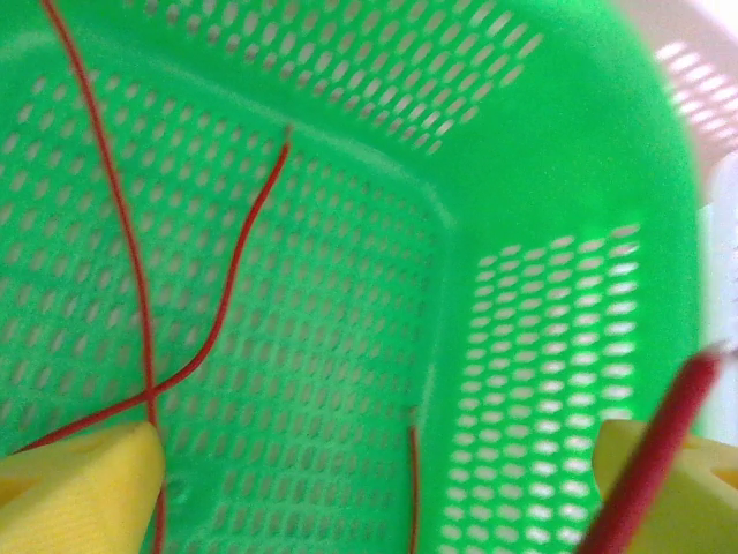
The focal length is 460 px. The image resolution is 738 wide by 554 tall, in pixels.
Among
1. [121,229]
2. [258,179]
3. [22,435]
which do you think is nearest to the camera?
[22,435]

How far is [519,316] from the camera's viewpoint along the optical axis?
0.189 m

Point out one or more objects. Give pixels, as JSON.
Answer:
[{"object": "blurry red strand", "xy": [655, 455]}]

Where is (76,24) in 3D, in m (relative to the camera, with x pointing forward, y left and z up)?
(0.155, 0.101, 0.087)

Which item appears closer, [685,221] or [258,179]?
[685,221]

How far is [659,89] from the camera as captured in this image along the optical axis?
6.22 inches

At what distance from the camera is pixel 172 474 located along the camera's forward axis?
15.3cm

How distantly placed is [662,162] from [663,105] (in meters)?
0.020

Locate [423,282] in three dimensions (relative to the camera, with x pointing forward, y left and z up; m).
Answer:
(0.211, -0.025, -0.003)

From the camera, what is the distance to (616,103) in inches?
6.41

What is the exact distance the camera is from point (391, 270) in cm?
20.4

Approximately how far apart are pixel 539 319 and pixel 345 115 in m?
0.116

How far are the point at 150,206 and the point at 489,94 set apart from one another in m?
0.134

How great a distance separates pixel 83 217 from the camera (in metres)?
0.152

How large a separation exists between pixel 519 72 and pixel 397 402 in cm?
13.9

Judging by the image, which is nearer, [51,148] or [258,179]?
[51,148]

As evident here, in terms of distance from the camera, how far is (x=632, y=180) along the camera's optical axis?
167mm

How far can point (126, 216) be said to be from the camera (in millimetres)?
158
